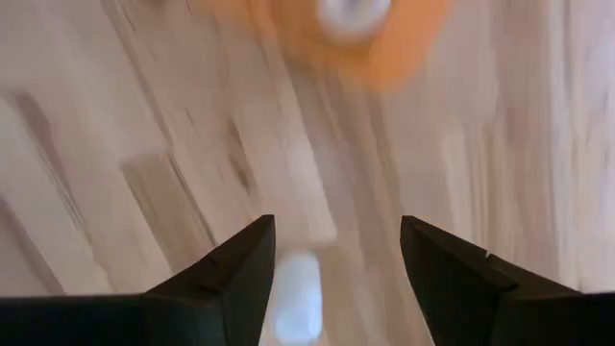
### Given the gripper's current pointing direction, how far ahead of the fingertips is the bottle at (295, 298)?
The bottle at (295, 298): 9.9 cm.

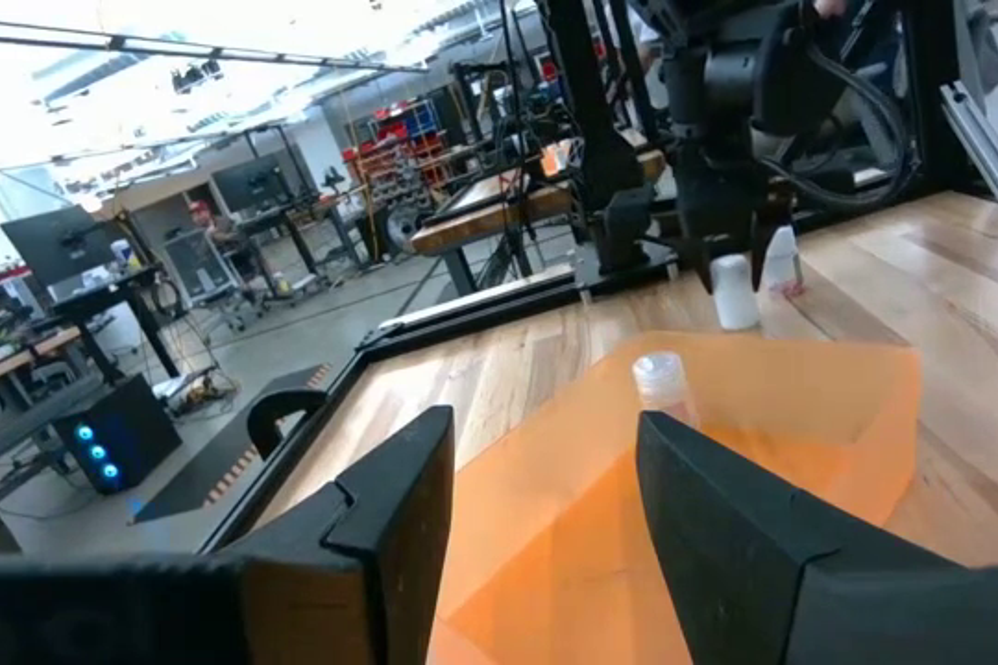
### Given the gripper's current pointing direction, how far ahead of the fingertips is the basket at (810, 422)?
The basket at (810, 422): 23.1 cm.

